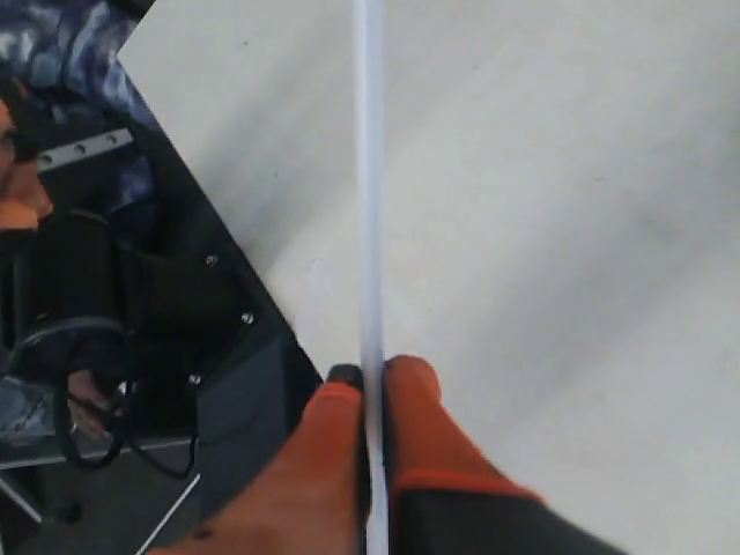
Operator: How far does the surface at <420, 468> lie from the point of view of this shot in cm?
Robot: 7.8
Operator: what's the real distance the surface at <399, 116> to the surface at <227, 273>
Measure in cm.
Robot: 19.3
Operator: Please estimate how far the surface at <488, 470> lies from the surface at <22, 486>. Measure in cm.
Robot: 226.1
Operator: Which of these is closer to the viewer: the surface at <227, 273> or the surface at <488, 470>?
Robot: surface at <488, 470>
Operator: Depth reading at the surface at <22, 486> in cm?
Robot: 188.4
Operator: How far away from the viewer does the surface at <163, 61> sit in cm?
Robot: 67.0
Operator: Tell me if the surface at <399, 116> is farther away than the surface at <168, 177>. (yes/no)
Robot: no
